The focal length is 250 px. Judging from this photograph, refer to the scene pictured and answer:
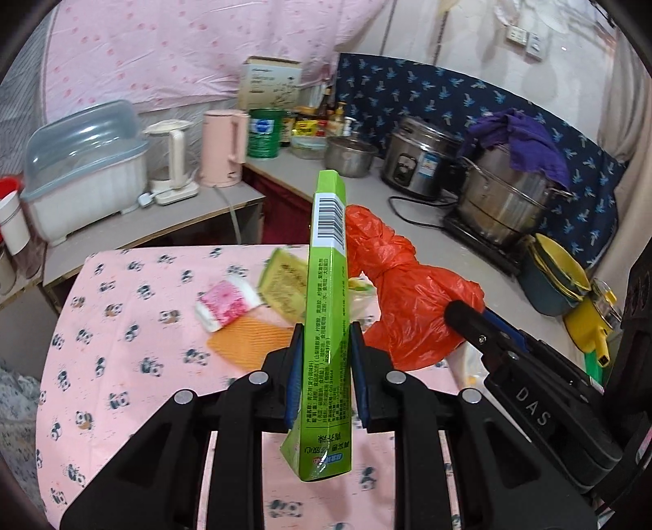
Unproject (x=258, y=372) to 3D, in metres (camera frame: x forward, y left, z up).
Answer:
(0.082, 0.025, -0.039)

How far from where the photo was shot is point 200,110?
0.704 metres

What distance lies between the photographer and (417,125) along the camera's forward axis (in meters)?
0.688

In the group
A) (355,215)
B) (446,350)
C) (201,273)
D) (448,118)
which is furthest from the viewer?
(448,118)

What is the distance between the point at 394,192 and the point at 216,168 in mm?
593

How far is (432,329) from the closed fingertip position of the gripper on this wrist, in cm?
7.7

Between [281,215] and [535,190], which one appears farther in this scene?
[281,215]

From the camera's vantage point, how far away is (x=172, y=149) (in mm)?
520

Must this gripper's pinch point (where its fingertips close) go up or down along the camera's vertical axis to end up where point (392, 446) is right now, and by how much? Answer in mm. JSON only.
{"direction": "down", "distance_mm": 197}

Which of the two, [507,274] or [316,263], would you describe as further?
[507,274]

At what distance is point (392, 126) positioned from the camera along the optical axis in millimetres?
1005

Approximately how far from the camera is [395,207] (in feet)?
2.335

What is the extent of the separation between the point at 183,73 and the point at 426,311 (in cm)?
94.3

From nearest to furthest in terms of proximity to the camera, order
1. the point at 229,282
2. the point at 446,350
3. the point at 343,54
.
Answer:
the point at 446,350 → the point at 229,282 → the point at 343,54

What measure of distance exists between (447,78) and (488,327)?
104.8cm

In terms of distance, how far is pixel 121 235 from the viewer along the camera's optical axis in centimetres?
46.6

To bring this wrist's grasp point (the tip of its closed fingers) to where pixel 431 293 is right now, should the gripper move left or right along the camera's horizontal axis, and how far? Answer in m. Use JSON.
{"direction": "right", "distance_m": 0.073}

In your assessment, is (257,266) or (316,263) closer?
(316,263)

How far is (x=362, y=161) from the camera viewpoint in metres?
0.802

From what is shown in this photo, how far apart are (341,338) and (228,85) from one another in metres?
1.010

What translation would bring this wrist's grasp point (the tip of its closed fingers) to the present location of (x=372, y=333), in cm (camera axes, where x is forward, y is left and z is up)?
(4.9, -3.4, -1.6)

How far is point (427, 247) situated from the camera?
1.894 feet

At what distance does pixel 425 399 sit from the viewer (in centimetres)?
6.7

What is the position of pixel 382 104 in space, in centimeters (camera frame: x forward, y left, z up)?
(96.9, -25.7, 73.9)

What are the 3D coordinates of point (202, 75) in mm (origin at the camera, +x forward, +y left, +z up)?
(605, 433, 659)

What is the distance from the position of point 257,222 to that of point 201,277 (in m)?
0.398

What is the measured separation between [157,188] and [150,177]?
0.167ft
